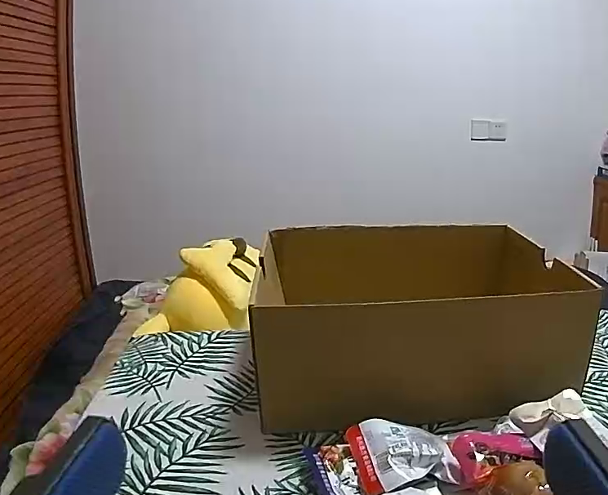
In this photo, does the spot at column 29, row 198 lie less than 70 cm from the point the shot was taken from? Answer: No
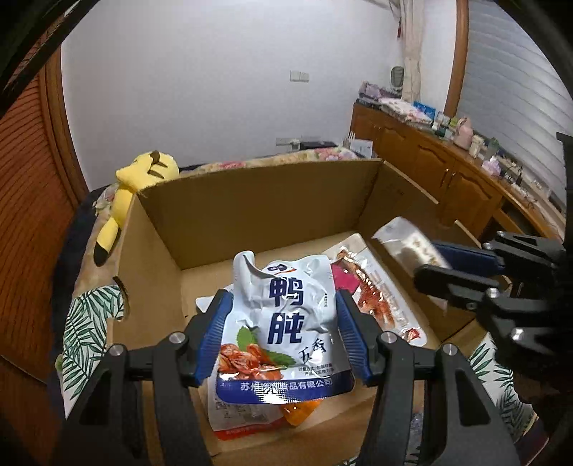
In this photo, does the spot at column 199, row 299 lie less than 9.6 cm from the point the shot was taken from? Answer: No
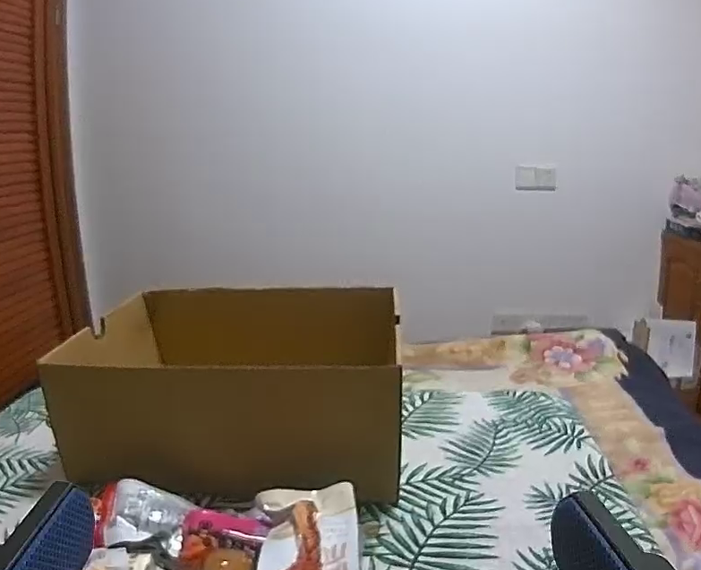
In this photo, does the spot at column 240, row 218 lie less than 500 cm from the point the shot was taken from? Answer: Yes
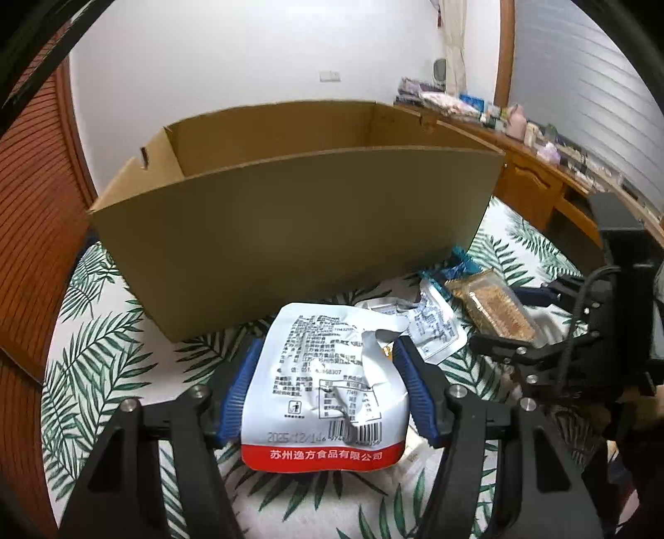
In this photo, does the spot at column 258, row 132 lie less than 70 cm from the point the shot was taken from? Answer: Yes
